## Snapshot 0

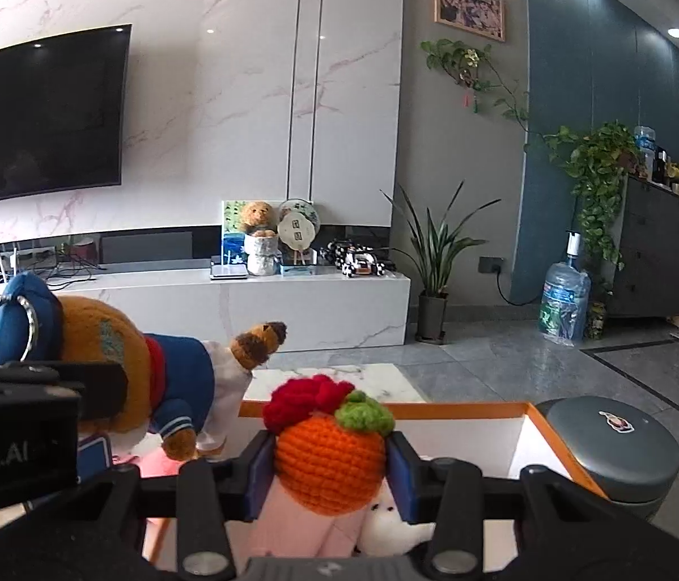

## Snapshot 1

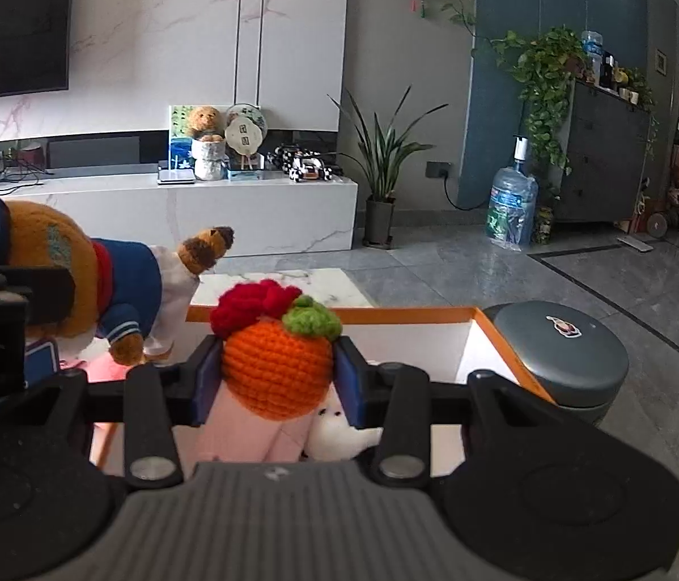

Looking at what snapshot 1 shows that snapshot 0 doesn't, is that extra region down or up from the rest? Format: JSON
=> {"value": "down"}
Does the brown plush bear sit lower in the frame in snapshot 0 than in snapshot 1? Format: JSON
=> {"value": "yes"}
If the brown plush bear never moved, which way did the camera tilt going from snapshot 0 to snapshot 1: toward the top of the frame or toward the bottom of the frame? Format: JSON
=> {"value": "toward the bottom of the frame"}
